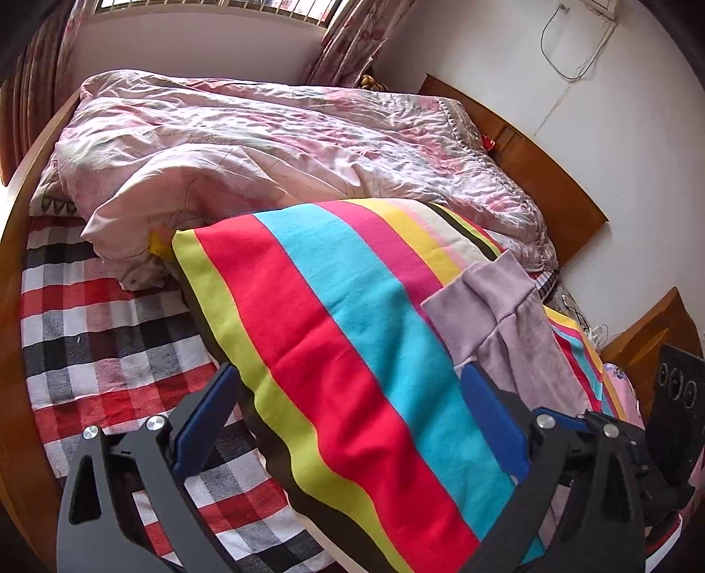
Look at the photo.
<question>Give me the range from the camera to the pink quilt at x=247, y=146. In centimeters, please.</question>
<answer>I'd say 40.4 centimeters.</answer>
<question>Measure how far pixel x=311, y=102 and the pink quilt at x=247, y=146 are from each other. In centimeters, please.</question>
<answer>Roughly 72.3 centimeters.</answer>
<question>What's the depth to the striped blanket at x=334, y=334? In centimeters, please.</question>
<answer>Maybe 20.0 centimeters.</answer>
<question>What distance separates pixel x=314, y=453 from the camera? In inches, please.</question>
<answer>I'd estimate 6.7 inches.</answer>
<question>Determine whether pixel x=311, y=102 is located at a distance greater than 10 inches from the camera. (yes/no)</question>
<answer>Yes</answer>
